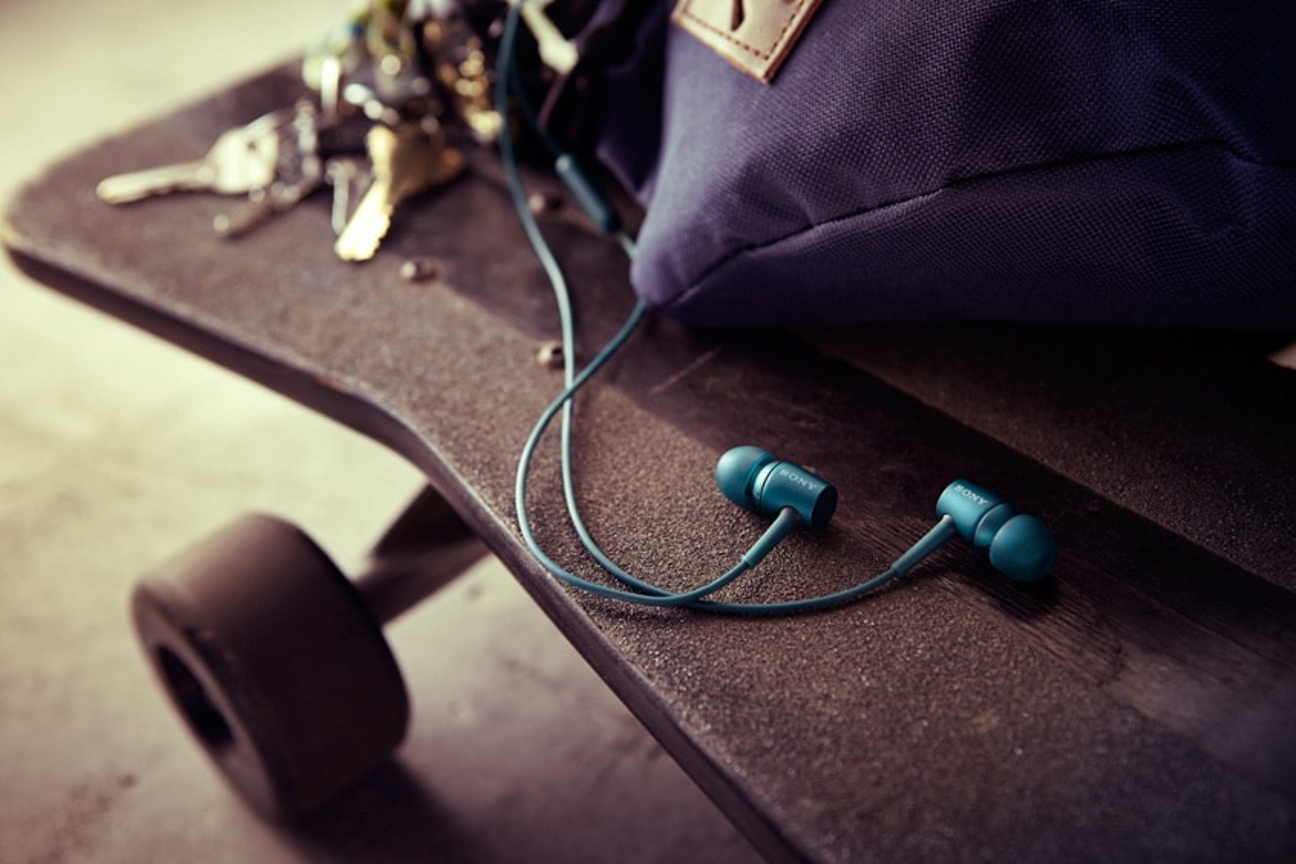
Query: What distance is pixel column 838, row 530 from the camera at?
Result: It's roughly 298 millimetres from the lens.
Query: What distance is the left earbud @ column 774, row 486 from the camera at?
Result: It's roughly 295 millimetres from the lens.
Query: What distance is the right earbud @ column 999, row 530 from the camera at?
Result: It's roughly 284 millimetres from the lens.
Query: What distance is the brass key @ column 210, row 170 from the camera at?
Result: It's roughly 414 millimetres from the lens.
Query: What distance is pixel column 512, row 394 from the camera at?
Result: It's roughly 335 millimetres from the lens.
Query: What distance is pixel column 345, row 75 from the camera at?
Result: It's roughly 429 millimetres from the lens.
